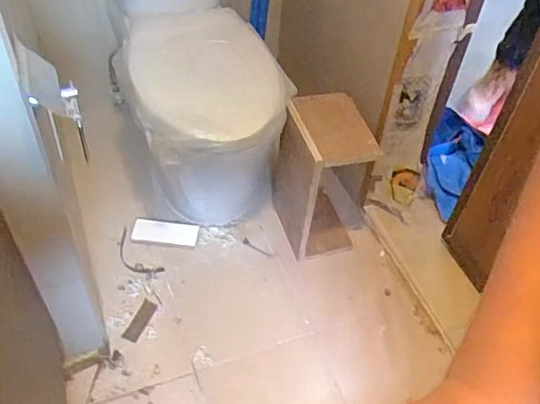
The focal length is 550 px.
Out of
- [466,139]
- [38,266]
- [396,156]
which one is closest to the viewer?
[38,266]

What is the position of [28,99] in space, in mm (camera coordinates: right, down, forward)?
(-339, -144, 767)

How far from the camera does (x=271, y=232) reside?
1.592 m

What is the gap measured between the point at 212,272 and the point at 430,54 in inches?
30.95

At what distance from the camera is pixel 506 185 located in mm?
1237

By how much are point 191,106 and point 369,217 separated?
614 mm

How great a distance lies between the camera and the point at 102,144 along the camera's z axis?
1869 mm

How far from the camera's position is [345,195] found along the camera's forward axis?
1.577 metres

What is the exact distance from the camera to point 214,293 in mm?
1446

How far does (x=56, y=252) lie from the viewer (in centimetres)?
104.8

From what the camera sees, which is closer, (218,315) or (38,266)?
(38,266)

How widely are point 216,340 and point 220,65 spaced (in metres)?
0.673

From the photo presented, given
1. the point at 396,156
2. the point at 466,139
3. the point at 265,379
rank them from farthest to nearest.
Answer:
the point at 466,139 > the point at 396,156 > the point at 265,379

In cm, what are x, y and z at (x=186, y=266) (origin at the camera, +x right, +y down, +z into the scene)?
(-22.9, 17.8, 149.9)

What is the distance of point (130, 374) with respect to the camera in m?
1.278

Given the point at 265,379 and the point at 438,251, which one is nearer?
the point at 265,379

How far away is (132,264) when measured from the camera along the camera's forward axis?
1473 millimetres

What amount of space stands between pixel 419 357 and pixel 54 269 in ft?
2.860

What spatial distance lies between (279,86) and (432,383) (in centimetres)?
82.8

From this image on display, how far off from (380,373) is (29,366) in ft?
2.654

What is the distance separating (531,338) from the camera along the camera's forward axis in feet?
1.044

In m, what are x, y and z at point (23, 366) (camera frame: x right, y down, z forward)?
(-0.539, 0.361, 1.197)

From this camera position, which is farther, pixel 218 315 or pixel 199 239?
pixel 199 239
